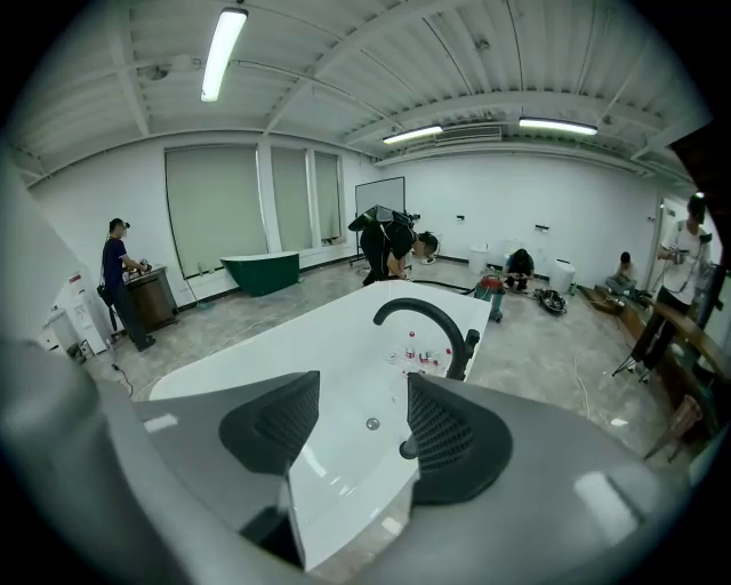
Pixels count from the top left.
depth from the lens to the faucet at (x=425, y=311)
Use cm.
It's about 29.8 centimetres away.
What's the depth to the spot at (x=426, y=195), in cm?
Close to 401.6 centimetres.
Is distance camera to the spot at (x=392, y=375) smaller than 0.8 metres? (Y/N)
N
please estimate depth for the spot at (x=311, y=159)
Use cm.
Around 311.0 centimetres.
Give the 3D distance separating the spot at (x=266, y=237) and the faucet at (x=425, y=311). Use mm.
I'd say 3530 millimetres.
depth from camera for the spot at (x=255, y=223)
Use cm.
The depth is 286.0 centimetres.
